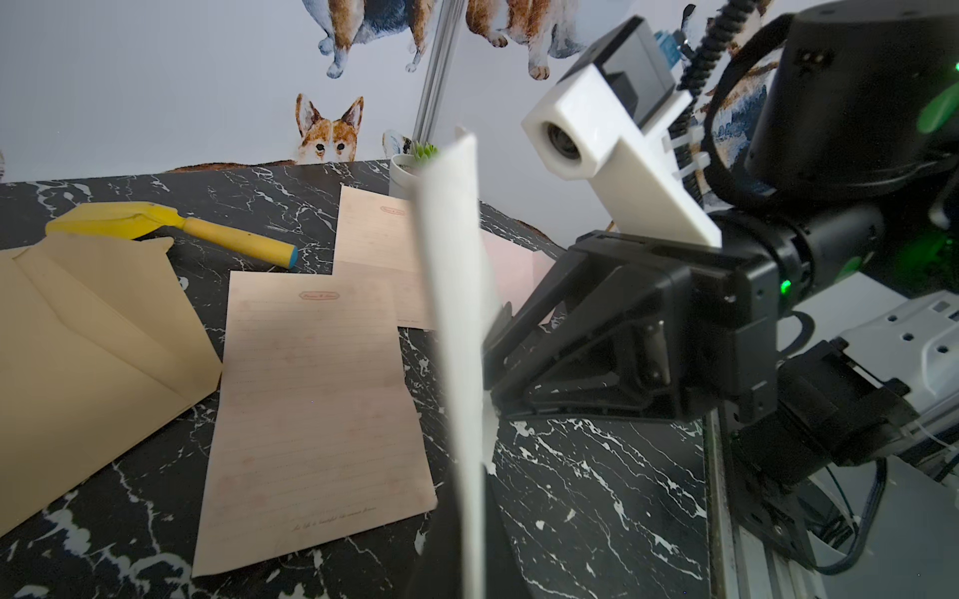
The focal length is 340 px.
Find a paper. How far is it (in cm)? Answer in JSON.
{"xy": [317, 470], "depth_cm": 22.9}
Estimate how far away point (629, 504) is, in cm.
29.5
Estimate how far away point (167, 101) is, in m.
0.419
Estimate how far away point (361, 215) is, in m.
0.439
